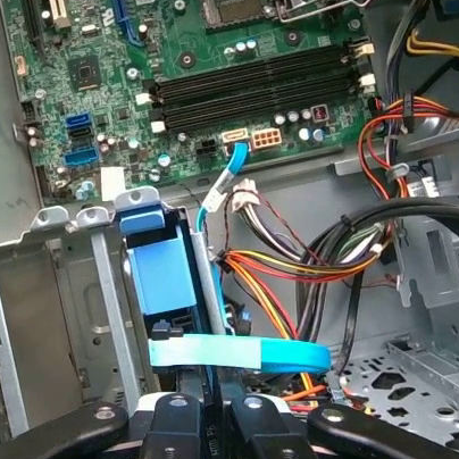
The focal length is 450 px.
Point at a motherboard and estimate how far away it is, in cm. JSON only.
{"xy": [160, 53], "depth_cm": 31.6}
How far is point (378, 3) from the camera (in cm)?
31.9
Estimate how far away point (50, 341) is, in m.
0.28
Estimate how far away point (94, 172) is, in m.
0.31
